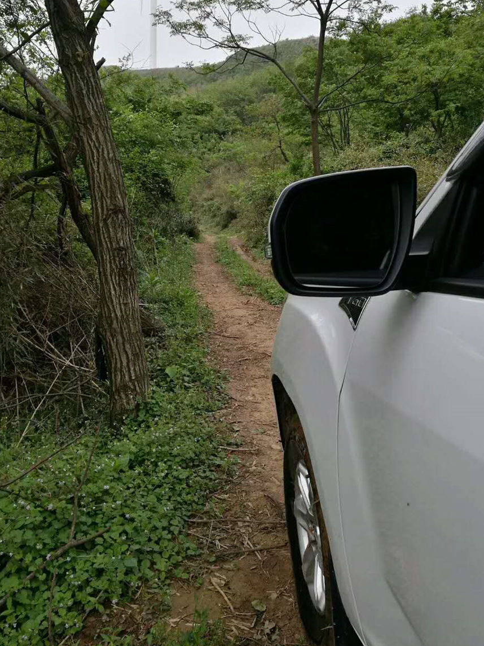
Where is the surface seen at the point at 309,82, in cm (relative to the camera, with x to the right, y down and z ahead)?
(234, -830, 1572)

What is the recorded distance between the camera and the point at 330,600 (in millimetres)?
1659

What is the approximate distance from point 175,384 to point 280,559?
278 cm

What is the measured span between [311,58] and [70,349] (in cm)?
1419

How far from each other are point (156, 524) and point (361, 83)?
14842mm

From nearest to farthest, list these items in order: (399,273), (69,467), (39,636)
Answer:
(399,273) → (39,636) → (69,467)

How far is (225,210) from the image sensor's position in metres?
29.2

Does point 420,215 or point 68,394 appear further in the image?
point 68,394

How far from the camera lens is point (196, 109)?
17776 millimetres

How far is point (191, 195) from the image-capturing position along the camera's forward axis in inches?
1254

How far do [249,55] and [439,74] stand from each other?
597cm

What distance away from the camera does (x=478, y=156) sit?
107 cm

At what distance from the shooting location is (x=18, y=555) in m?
2.65

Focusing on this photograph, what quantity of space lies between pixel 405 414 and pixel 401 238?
42cm

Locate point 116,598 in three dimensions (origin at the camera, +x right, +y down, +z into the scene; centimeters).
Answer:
(-69, 150, 255)

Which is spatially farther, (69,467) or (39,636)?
(69,467)

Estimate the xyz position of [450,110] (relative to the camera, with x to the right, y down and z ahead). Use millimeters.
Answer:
(6604, -6745, 14583)

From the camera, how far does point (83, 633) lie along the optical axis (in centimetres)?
241

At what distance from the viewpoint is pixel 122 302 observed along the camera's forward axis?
4.36 meters

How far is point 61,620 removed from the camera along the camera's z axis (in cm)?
239

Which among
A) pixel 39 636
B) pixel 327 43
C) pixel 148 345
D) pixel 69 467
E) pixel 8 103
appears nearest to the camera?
pixel 39 636

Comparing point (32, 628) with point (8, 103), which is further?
point (8, 103)

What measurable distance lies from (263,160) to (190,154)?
8.00m
